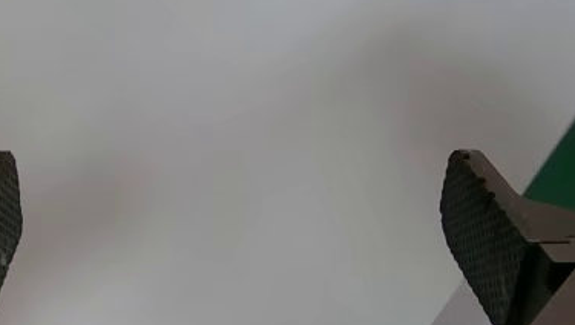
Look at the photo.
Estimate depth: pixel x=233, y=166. Around 40.7 centimetres.
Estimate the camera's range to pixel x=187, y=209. The depth is 39.0 centimetres.
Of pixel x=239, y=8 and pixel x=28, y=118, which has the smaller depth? The closer one is pixel x=28, y=118.
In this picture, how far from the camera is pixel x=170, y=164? It's roughly 38.6 centimetres from the lens.
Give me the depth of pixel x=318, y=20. The depth is 44.5 centimetres.
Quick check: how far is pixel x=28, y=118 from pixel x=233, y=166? About 12.6 centimetres apart.
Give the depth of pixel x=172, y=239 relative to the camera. It's 38.4 centimetres away.
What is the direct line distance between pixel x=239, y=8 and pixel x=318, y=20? My estimate is 5.7 centimetres.
